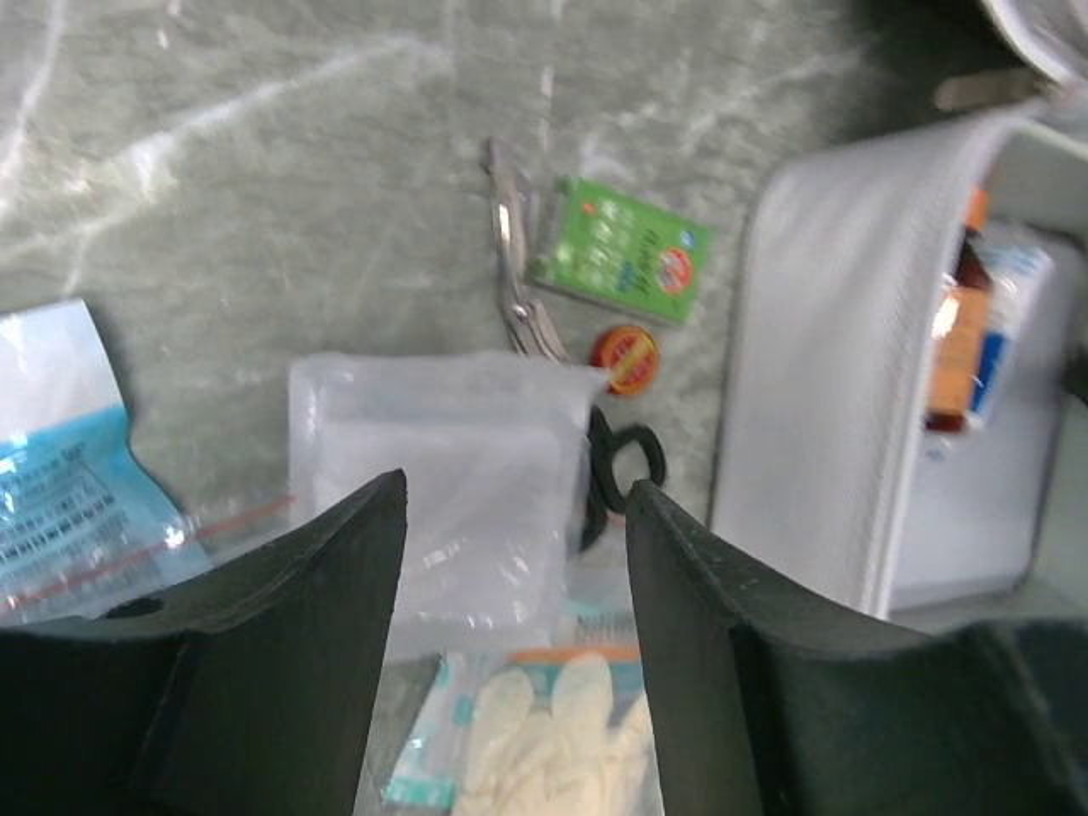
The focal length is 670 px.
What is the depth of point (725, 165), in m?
0.256
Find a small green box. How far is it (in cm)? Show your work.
Position in the image: (624, 254)
Endpoints: (607, 305), (640, 201)
Size in the image = √((640 − 607)² + (305 − 201)²) = 109 px
Real size ≈ 3.6 cm
Distance from the camera = focal length × real size ÷ size in the image = 670 × 3.6 ÷ 109 = 22.1 cm
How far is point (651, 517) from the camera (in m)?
0.118
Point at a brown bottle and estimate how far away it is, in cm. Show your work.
Position in the image: (964, 306)
Endpoints: (942, 431), (982, 191)
Size in the image = √((982 − 942)² + (431 − 191)²) = 243 px
Real size ≈ 9.7 cm
Distance from the camera = focal length × real size ÷ size in the image = 670 × 9.7 ÷ 243 = 26.7 cm
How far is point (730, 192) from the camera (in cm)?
25.9
